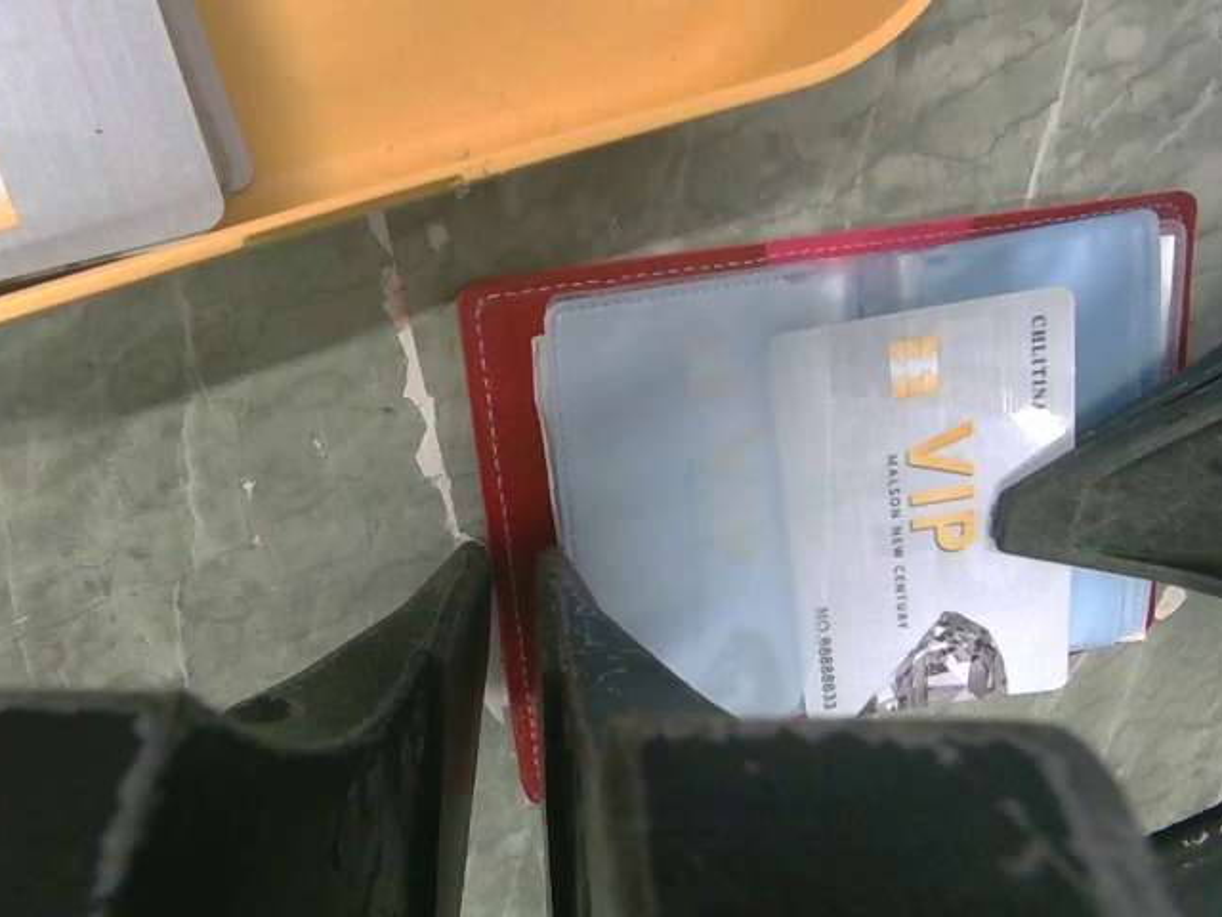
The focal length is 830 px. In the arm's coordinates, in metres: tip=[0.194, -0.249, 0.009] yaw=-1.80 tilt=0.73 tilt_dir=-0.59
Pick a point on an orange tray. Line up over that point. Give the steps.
Orange tray: at (401, 100)
Spot straight below the gripper: (509, 560)
Error right in the picture ≈ -0.018 m
Error up in the picture ≈ 0.077 m
Picture right, in the arm's axes = (cos(yaw), sin(yaw)) = (cos(-1.80), sin(-1.80)) = (-0.227, -0.974)
Picture up, in the arm's axes = (-sin(yaw), cos(yaw)) = (0.974, -0.227)
Move = error right · picture right + error up · picture up = -0.018 · (-0.227, -0.974) + 0.077 · (0.974, -0.227) = (0.079, 0.000) m
Target = tip + move = (0.194, -0.249) + (0.079, 0.000) = (0.273, -0.249) m
Length of the move = √(0.079² + 0.000²) = 0.079 m
Lined up before moving (within 0.02 m)? 0.079 ≥ 0.02, so no
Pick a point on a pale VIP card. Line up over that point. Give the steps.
Pale VIP card: at (919, 396)
Spot straight below the gripper: (509, 560)
Error right in the picture ≈ 0.077 m
Error up in the picture ≈ 0.029 m
Picture right, in the arm's axes = (cos(yaw), sin(yaw)) = (cos(-1.80), sin(-1.80)) = (-0.227, -0.974)
Picture up, in the arm's axes = (-sin(yaw), cos(yaw)) = (0.974, -0.227)
Move = error right · picture right + error up · picture up = 0.077 · (-0.227, -0.974) + 0.029 · (0.974, -0.227) = (0.011, -0.082) m
Target = tip + move = (0.194, -0.249) + (0.011, -0.082) = (0.205, -0.331) m
Length of the move = √(0.011² + (-0.082)²) = 0.083 m
Lined up before moving (within 0.02 m)? 0.083 ≥ 0.02, so no
